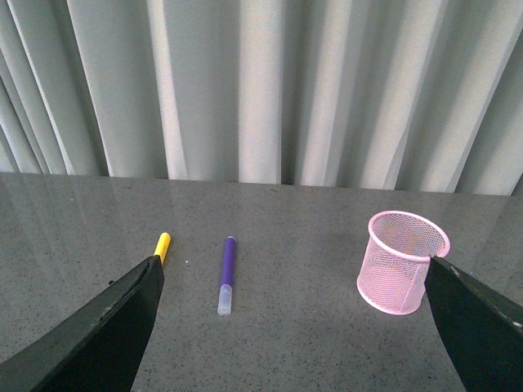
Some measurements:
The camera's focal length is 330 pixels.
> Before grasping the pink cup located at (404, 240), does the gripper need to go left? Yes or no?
no
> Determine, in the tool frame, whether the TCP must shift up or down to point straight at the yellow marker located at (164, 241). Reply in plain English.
To aim directly at the yellow marker located at (164, 241), the end effector must shift, in its own frame, down.
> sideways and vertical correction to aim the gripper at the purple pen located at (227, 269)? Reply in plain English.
The horizontal and vertical correction to target the purple pen located at (227, 269) is 2.1 inches to the left and 9.0 inches down.
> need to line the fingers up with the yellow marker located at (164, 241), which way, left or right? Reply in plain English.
With respect to the fingers, the yellow marker located at (164, 241) is located on the left.
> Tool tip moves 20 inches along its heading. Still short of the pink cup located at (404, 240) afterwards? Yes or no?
no
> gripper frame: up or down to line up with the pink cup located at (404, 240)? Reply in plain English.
To aim directly at the pink cup located at (404, 240), the end effector must shift, in its own frame, down.
